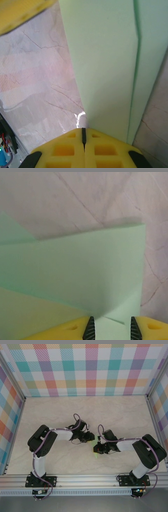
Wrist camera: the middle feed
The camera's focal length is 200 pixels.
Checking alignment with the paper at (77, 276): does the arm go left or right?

Left.

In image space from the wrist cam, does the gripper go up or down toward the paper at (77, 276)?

Up.

